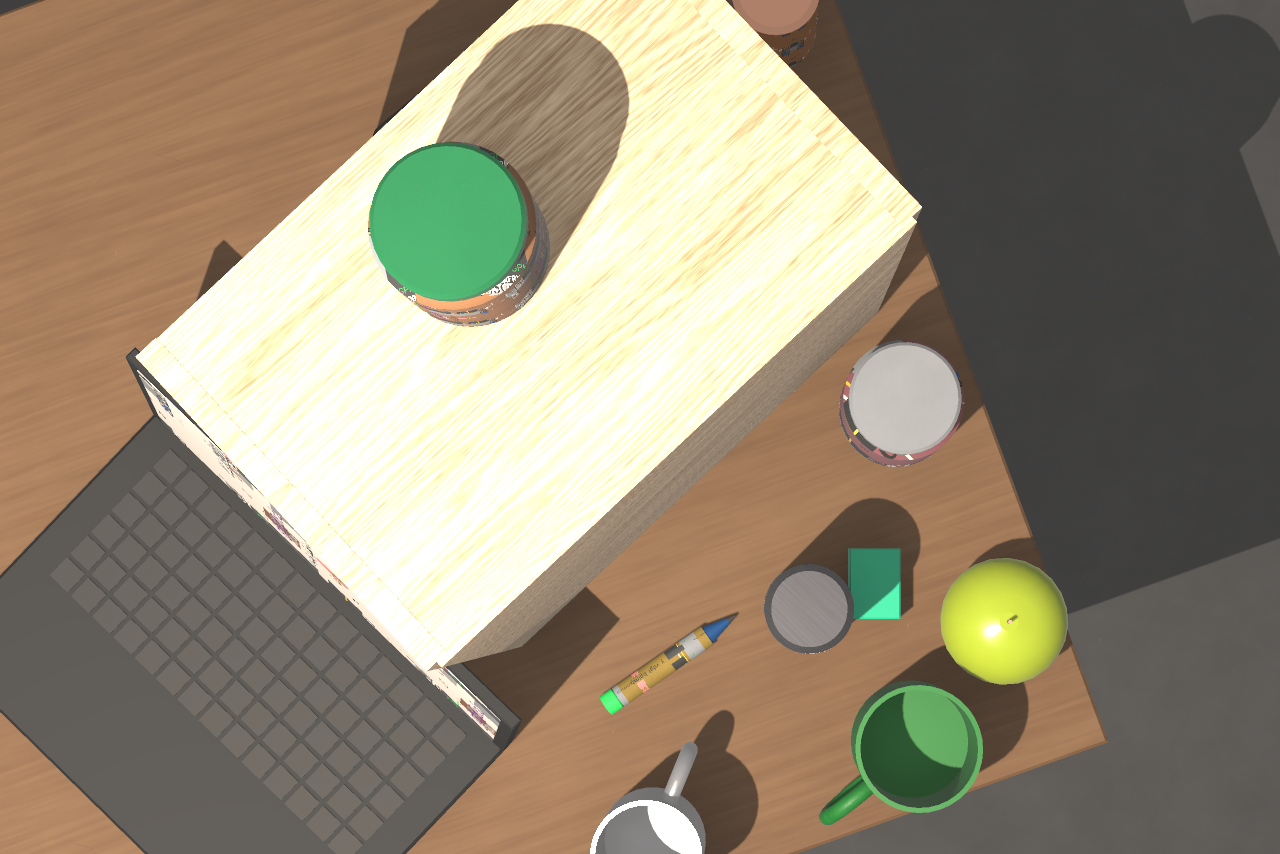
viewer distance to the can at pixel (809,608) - 5.7 ft
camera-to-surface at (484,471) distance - 4.7 ft
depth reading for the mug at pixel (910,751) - 6.1 ft
